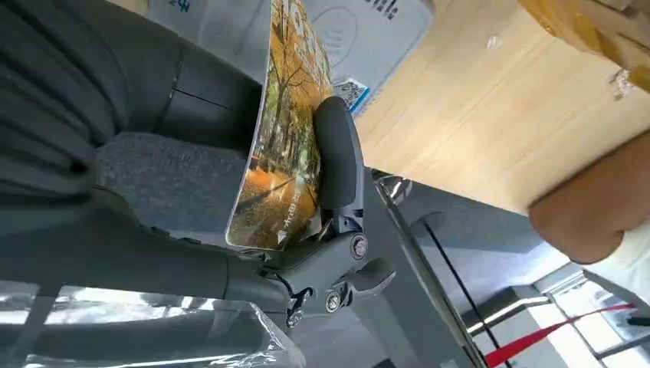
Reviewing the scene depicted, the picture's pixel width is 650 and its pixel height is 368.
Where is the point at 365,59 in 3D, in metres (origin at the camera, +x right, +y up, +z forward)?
(0.021, 0.066, 0.172)

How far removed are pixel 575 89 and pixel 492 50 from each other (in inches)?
5.47

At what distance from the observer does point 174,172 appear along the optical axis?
1.162 m

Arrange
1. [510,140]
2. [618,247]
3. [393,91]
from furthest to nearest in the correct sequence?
[618,247] → [510,140] → [393,91]

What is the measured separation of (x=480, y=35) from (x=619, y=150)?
36.8 cm

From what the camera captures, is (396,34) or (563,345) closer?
(396,34)

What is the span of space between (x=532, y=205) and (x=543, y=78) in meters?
0.269

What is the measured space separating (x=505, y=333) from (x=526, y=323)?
24.9 cm

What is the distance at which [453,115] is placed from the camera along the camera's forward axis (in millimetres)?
274

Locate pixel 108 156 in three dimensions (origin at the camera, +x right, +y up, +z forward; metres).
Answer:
(-0.676, 0.091, 1.023)

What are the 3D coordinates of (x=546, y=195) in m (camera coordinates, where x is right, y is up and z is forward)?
(0.322, -0.013, 0.480)

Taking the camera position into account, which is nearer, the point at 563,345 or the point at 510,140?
the point at 510,140

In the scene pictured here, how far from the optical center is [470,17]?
0.207m

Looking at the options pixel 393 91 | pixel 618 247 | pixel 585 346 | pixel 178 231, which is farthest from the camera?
pixel 585 346

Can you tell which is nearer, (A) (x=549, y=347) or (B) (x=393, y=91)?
(B) (x=393, y=91)

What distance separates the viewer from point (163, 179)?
116.4cm

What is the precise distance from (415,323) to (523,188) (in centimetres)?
64.1

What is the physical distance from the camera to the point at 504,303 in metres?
3.628

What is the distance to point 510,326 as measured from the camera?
11.593 ft

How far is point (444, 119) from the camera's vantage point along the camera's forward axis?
0.273 m

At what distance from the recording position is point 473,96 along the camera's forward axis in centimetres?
26.4

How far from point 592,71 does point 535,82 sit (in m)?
0.070

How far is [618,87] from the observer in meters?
0.336
